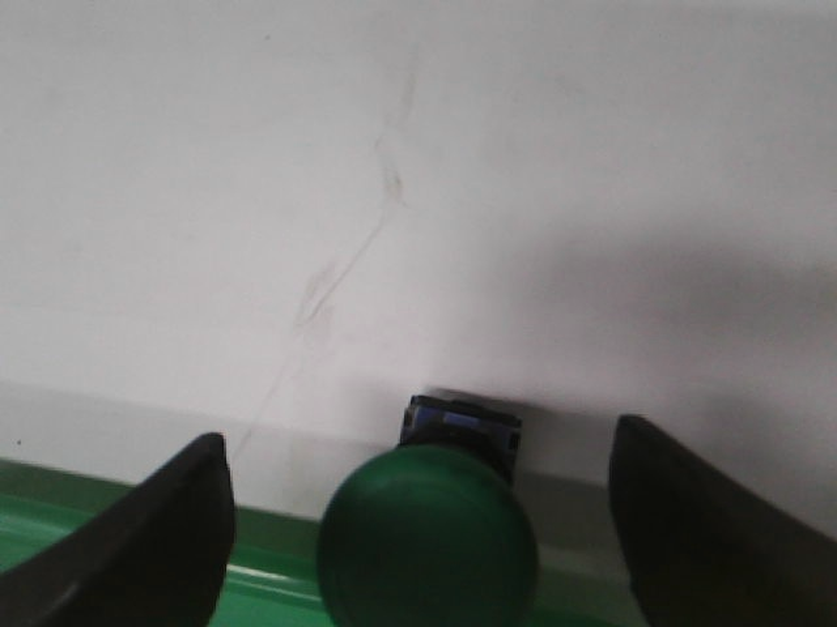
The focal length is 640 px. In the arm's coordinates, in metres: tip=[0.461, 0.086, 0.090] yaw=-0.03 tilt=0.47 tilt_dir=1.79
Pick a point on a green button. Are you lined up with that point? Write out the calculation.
Green button: pixel (428, 541)
Where the gripper would land: (431, 474)
Gap right in the image: about -0.001 m
Gap up in the image: about -0.011 m
Image right, in the arm's axes = (cos(yaw), sin(yaw)) = (cos(-0.03), sin(-0.03)) = (1.000, -0.030)
Image up, in the arm's axes = (-sin(yaw), cos(yaw)) = (0.030, 1.000)
Move = gap right * image right + gap up * image up = -0.001 * (1.000, -0.030) + (-0.011) * (0.030, 1.000) = (-0.001, -0.011) m
New position = tip + move = (0.461, 0.086) + (-0.001, -0.011) = (0.460, 0.075) m
Length of the move = sqrt((-0.001)^2 + (-0.011)^2) = 0.011 m
Lined up (within 0.02 m)? 0.011 < 0.02, so yes
